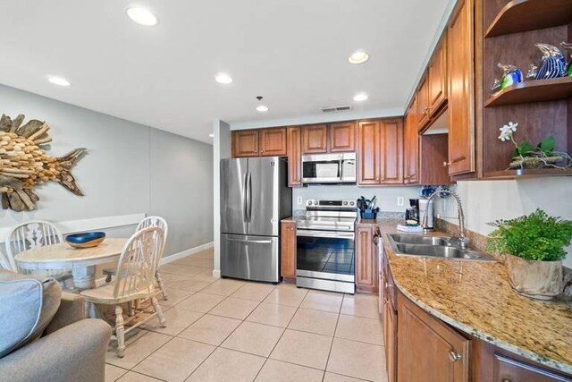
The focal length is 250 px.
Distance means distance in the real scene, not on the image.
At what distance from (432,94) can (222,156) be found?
9.19 feet

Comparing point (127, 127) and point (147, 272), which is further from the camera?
point (127, 127)

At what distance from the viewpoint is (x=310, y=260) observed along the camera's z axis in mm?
3277

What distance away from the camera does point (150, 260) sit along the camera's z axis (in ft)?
7.33

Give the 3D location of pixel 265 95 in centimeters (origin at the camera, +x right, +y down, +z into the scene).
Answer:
(-22, -106, 273)

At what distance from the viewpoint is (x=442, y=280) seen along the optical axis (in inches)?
45.9

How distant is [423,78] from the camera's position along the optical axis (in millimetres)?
2035

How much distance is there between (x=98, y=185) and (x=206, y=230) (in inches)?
95.8

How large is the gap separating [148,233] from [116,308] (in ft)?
2.11

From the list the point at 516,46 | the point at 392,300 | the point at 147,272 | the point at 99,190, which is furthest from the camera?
the point at 99,190

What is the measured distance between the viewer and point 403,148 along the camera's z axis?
10.4 feet

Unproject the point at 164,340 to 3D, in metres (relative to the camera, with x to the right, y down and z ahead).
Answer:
(-1.07, 1.32, 2.17)

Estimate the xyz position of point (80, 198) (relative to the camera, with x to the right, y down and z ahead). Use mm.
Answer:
(-2602, 91, 3119)

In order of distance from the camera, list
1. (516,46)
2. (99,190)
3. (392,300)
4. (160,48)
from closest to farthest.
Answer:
(516,46) < (392,300) < (160,48) < (99,190)

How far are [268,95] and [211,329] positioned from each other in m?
2.46

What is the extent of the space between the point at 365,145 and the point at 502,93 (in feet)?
7.88

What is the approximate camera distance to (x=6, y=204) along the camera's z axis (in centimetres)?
246

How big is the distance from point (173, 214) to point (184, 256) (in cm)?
86

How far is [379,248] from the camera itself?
2.44m

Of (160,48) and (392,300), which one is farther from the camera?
(160,48)

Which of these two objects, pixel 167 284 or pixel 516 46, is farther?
pixel 167 284

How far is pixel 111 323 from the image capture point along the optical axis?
2.37 meters

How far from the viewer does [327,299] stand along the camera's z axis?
117 inches
